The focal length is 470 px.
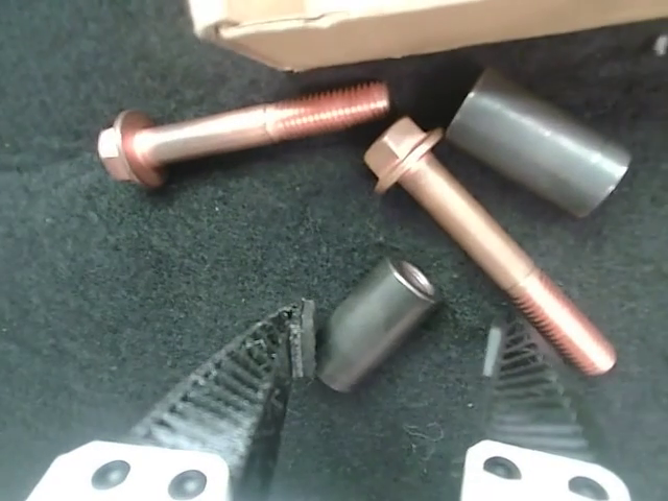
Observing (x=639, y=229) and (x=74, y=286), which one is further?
(x=74, y=286)

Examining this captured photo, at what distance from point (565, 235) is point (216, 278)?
3.96 inches

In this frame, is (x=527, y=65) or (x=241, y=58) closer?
(x=527, y=65)

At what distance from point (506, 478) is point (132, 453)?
0.197 ft

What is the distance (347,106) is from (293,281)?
5.5 cm

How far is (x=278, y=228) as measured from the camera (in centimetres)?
14.4

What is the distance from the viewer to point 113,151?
0.13m

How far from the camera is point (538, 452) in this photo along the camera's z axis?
8.1 cm

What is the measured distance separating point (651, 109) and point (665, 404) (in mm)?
71

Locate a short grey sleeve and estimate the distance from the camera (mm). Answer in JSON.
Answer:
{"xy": [377, 324], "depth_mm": 120}

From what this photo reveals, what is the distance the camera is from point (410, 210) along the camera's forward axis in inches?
5.09

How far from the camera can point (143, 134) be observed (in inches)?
5.13

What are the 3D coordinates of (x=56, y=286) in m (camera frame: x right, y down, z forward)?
(-0.096, 0.015, 0.167)

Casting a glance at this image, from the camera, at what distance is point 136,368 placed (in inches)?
6.45

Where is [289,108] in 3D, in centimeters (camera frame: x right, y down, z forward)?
(-1.0, -3.5, 12.4)

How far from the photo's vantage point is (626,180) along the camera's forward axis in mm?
110

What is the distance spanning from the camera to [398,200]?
13.0 centimetres

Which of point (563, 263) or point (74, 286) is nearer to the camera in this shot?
point (563, 263)
